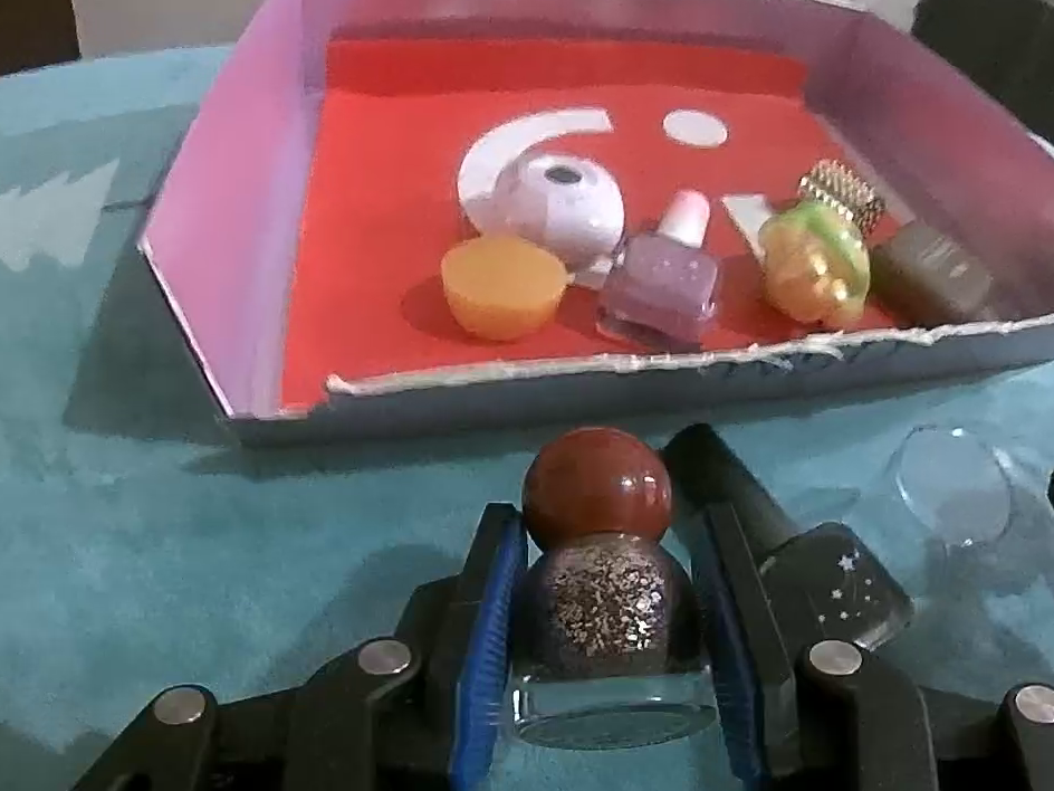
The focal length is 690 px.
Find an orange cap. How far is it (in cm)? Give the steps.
Location: (500, 288)
Opposite edges: (441, 263), (556, 313)
Apparent size = √((556 - 441)² + (313 - 263)²) = 125 px
Real size ≈ 3.7 cm
Depth = focal length · real size / apparent size = 690 · 3.7 / 125 = 20.4 cm
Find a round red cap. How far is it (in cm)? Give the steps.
Location: (601, 495)
Opposite edges: (523, 489), (670, 483)
Apparent size = √((670 - 523)² + (489 - 483)²) = 147 px
Real size ≈ 2.5 cm
Depth = focal length · real size / apparent size = 690 · 2.5 / 147 = 11.7 cm
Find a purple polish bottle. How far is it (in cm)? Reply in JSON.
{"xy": [662, 286], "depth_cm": 20.5}
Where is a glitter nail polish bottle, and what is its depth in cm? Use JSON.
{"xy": [609, 610], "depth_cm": 9.5}
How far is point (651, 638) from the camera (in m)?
0.093
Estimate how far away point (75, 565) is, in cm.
12.9
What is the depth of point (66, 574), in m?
0.127
